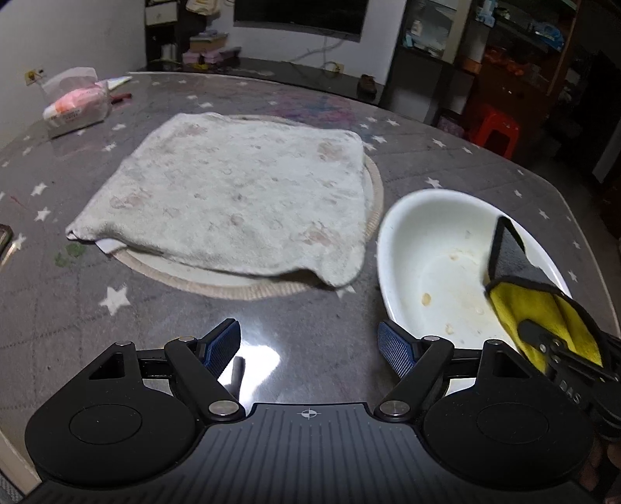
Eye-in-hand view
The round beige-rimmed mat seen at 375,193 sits 32 cm from the camera.
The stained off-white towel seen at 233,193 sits 28 cm from the camera.
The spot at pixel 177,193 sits 28 cm from the camera.
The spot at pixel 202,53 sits 174 cm from the camera.
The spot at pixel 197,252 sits 23 cm from the camera.
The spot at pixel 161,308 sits 19 cm from the camera.
